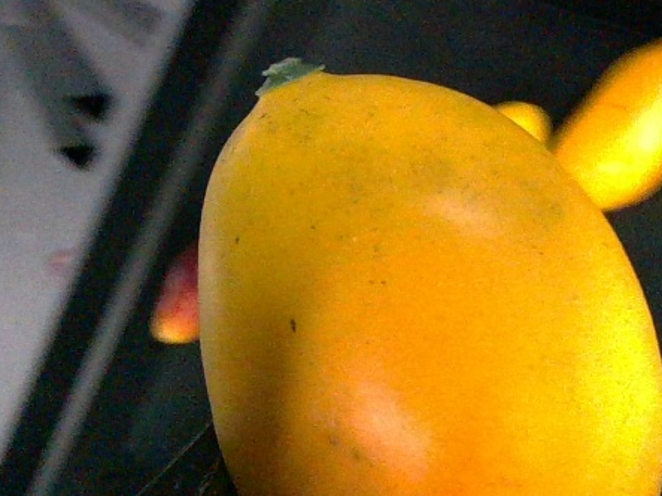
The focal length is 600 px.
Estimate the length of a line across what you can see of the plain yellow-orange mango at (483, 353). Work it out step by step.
Actual size ~ 6.0 cm
Edges: (203, 353), (658, 353)
Size in pixels = 658 - 203 = 455 px
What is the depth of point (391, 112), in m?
0.08
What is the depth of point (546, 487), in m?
0.07
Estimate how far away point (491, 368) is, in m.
0.07
